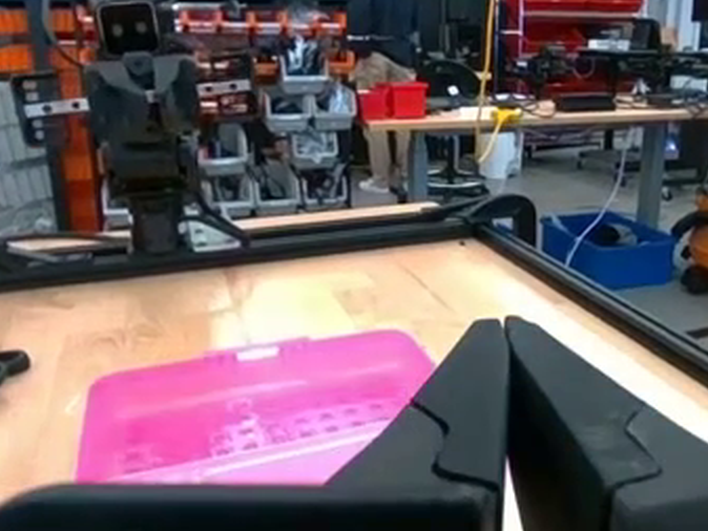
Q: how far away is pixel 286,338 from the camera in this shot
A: about 0.58 m
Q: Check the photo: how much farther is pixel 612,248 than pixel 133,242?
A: about 1.91 m
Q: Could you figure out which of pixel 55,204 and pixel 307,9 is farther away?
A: pixel 55,204
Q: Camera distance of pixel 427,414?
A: about 0.07 m
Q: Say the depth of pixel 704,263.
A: about 2.65 m
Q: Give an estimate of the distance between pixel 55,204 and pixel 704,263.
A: about 2.52 m
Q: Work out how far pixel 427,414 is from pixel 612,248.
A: about 2.79 m
